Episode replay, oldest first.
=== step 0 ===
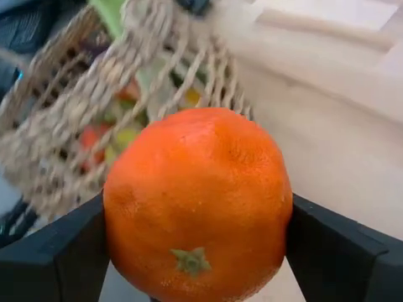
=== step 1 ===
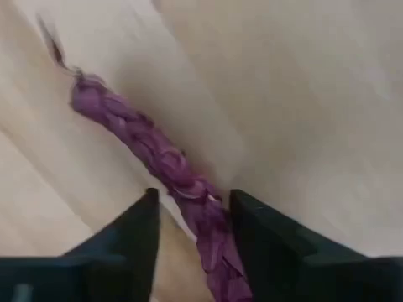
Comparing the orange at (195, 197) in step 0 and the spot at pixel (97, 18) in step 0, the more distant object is the spot at pixel (97, 18) in step 0.
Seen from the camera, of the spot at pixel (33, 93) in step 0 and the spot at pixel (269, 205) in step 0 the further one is the spot at pixel (33, 93) in step 0.
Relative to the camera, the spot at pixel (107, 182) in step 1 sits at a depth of 11.8 cm.
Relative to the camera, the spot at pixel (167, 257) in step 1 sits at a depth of 13.4 cm.
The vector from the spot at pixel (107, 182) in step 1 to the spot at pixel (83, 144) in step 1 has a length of 2.0 cm.
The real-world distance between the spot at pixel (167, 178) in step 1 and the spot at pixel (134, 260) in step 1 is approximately 4.4 cm.
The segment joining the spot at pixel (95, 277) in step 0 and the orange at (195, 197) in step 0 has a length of 4.0 cm.
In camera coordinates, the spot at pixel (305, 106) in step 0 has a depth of 36.5 cm.
